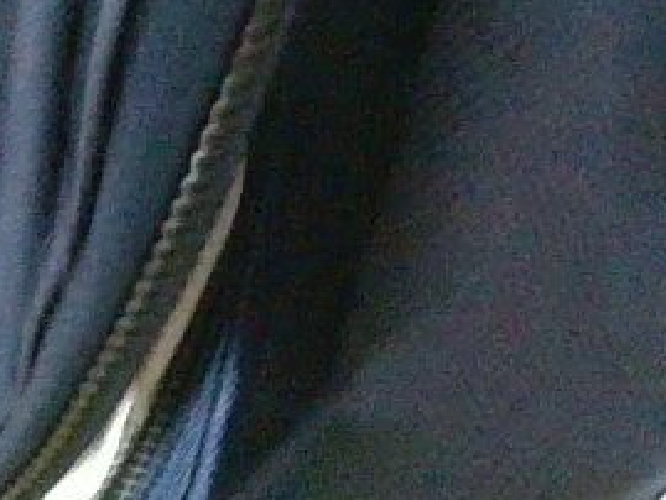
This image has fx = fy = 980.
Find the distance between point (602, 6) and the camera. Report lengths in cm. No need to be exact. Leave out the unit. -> 8
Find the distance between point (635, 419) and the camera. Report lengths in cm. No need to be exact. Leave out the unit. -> 9
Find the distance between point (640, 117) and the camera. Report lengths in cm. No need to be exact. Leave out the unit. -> 8
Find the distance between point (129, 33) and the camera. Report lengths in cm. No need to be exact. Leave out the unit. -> 8
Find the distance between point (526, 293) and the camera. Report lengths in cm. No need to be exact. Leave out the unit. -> 9
